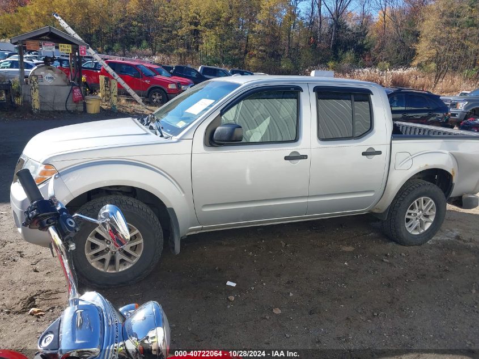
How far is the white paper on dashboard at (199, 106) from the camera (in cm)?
414.8
